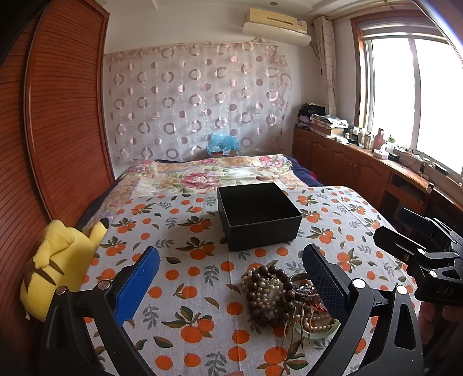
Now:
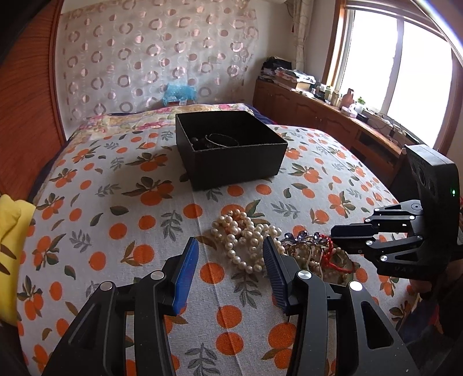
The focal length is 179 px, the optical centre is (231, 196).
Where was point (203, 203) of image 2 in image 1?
[235, 261]
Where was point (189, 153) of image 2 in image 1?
[227, 225]
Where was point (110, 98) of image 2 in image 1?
[156, 144]
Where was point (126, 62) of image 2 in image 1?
[170, 111]
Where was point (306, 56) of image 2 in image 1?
[337, 99]
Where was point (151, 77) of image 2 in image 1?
[195, 127]
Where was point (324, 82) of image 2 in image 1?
[356, 125]
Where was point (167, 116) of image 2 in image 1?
[211, 168]
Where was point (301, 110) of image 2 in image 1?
[337, 157]
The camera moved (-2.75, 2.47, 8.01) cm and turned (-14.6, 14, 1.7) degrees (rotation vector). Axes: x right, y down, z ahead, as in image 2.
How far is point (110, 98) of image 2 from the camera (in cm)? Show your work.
In image 1: (156, 144)
Lens distortion: too large to triangulate
Estimated depth ≈ 139.9 cm
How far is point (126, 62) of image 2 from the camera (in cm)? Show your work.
In image 1: (170, 111)
Lens distortion: too large to triangulate
Estimated depth ≈ 121.3 cm
